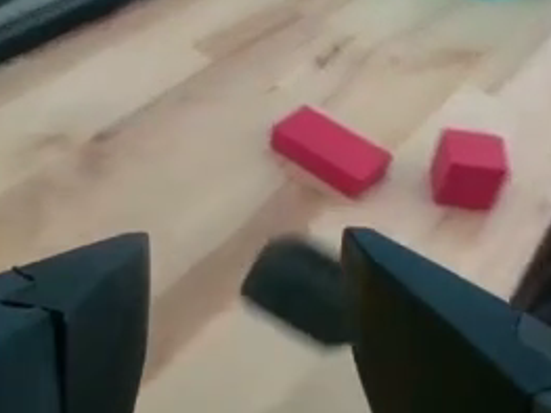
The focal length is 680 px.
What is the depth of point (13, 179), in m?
0.37
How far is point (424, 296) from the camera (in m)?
0.08
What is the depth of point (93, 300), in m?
0.08
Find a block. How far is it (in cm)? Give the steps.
Pixel: (315, 143)
Endpoints: (279, 122), (379, 180)
Size in the image = √((379 − 279)² + (180 − 122)²) = 116 px
Real size ≈ 6.3 cm
Depth = focal length × real size / size in the image = 680 × 6.3 / 116 = 36.9 cm
